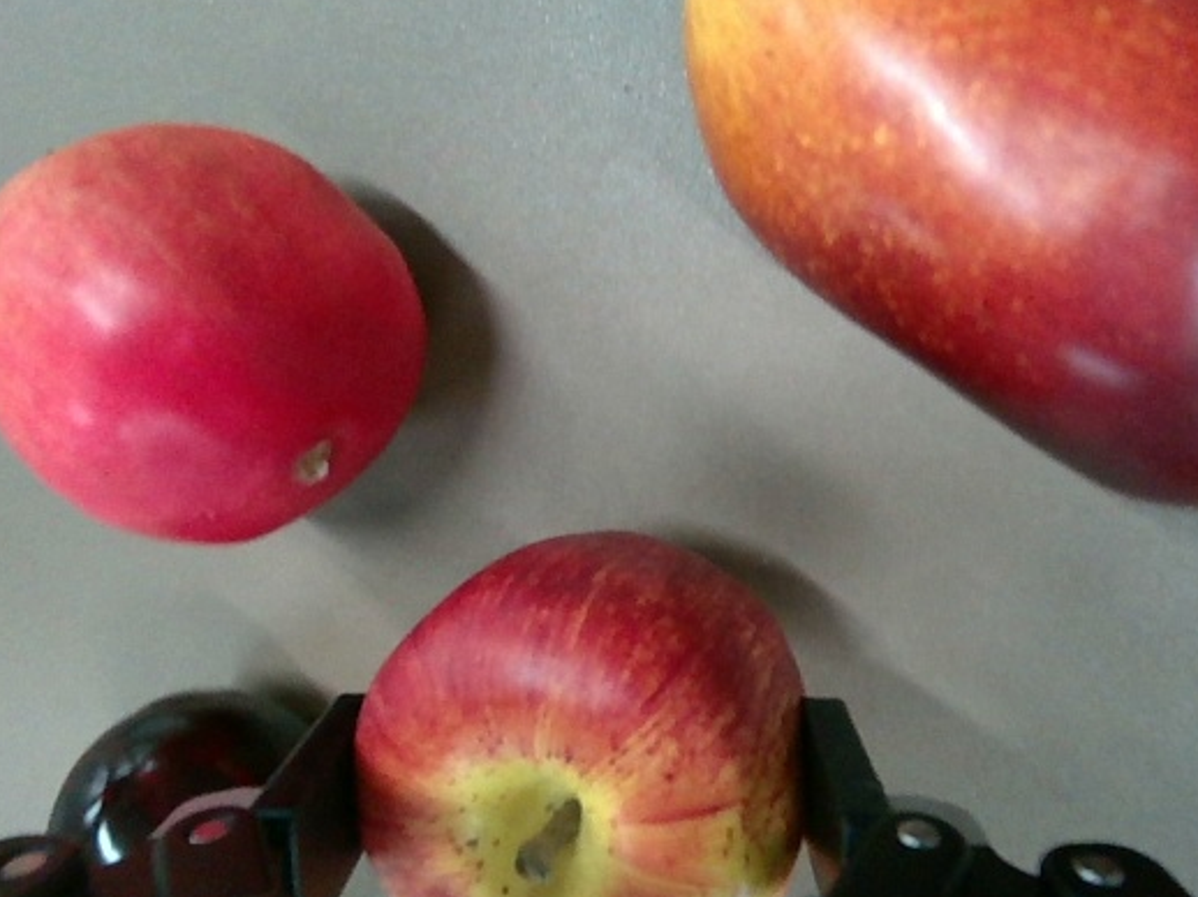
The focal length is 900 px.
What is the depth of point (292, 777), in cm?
12.7
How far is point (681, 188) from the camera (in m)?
0.178
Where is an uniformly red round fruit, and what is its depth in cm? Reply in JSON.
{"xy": [188, 331], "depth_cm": 13.9}
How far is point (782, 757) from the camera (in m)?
0.132
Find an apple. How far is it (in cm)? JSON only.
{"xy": [583, 764], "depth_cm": 12.3}
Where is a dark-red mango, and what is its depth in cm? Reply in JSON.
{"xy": [1044, 158], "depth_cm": 10.8}
